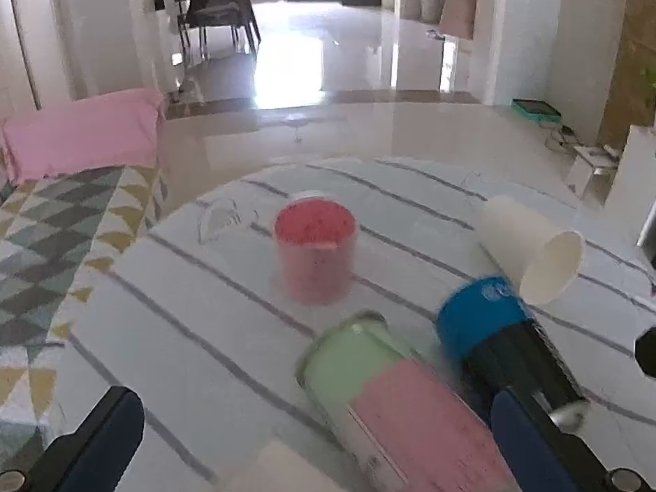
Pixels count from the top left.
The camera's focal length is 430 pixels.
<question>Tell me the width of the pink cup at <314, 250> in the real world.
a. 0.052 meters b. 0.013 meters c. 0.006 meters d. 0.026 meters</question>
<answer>a</answer>
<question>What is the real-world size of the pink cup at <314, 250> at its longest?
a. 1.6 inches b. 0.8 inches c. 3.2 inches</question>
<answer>c</answer>
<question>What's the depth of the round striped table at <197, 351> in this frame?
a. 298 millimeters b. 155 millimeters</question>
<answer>a</answer>
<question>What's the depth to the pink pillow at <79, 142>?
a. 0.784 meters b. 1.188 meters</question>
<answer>b</answer>
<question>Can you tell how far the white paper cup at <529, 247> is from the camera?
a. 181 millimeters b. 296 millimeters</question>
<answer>b</answer>
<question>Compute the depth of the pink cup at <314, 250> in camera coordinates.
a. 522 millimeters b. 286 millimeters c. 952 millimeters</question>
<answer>b</answer>
